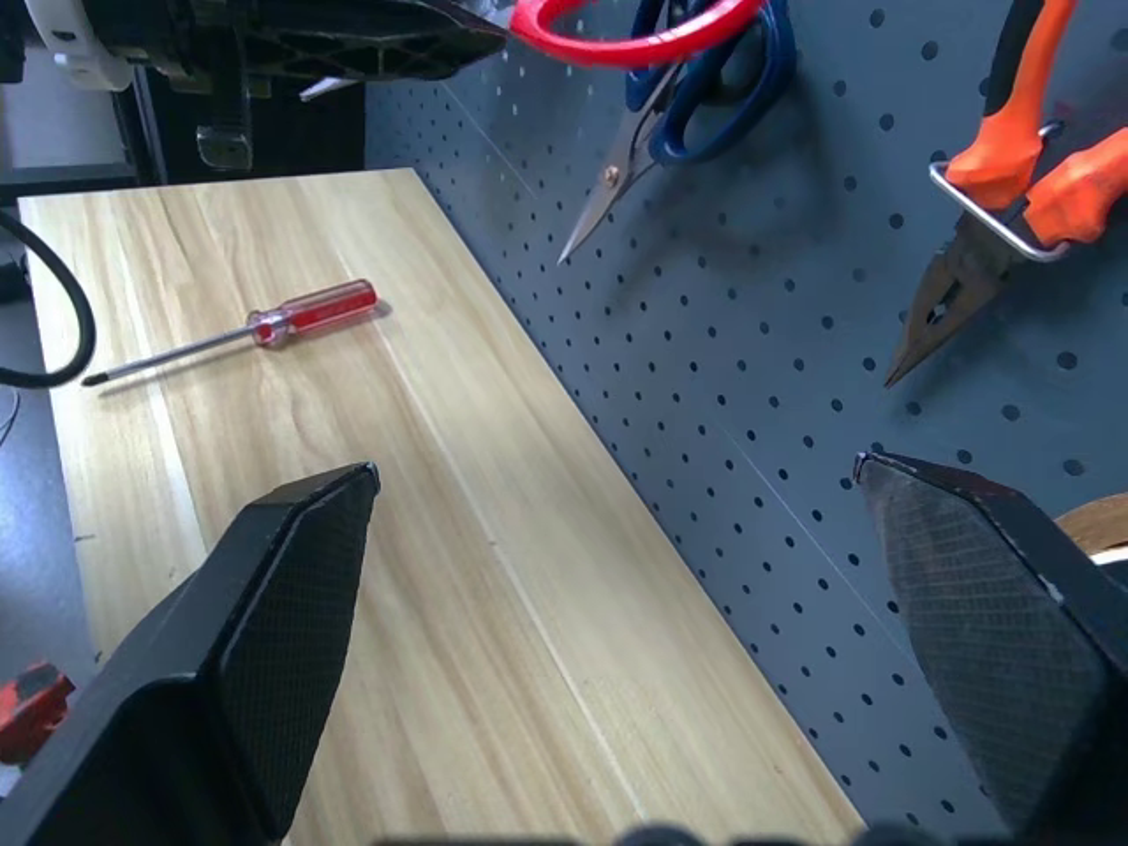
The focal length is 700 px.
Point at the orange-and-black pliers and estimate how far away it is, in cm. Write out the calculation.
Pixel: (1063, 210)
Edges: (933, 170), (1082, 243)
Size in pixels = sqrt((1082 - 933)**2 + (243 - 170)**2) = 166 px
Real size ~ 4.8 cm
Distance = focal length * real size / size in pixels = 700 * 4.8 / 166 = 20.2 cm
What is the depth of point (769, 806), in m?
0.329
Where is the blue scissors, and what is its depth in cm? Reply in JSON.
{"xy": [667, 92], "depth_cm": 28.8}
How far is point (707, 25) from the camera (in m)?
0.241
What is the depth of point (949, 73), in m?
0.222
